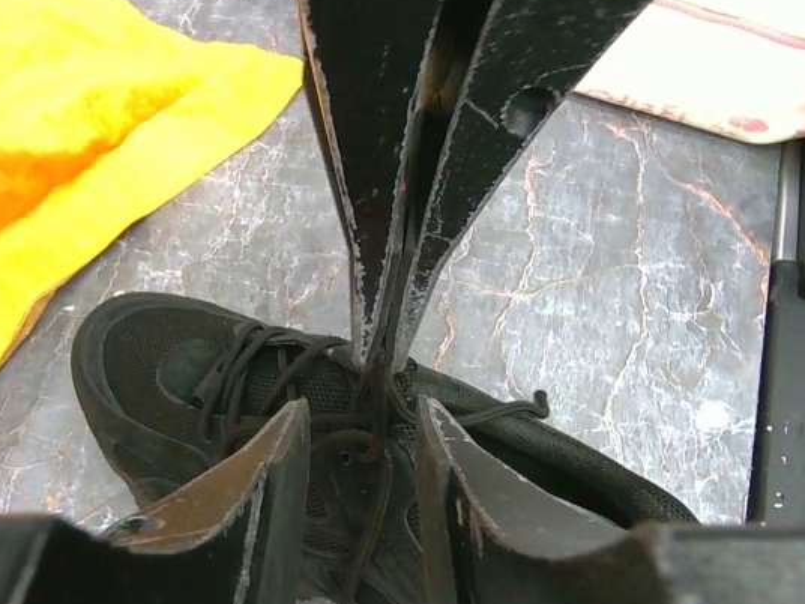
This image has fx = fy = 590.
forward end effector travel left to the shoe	58 millimetres
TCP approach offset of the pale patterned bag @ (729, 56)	326 millimetres
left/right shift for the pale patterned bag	right 251 millimetres
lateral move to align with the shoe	left 74 millimetres
